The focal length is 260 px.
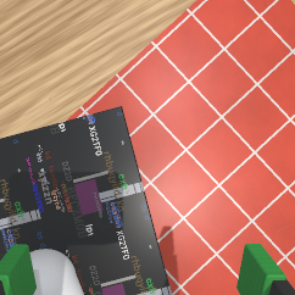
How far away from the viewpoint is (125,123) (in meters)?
0.159

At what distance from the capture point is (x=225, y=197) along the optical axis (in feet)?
0.633

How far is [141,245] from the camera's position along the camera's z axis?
144 millimetres

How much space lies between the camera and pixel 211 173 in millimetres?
196

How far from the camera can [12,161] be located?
15.0 centimetres

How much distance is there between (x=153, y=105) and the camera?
0.672 feet

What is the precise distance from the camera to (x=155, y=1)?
8.74 inches
